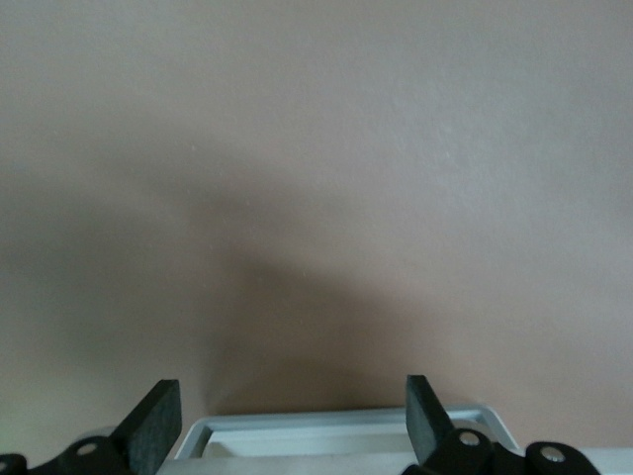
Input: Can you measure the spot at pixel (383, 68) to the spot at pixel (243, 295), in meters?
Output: about 0.223 meters
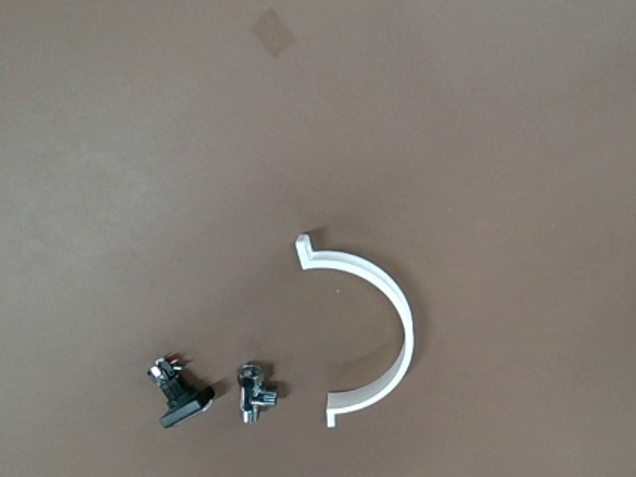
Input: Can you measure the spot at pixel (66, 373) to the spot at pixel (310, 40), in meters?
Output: about 0.408 meters
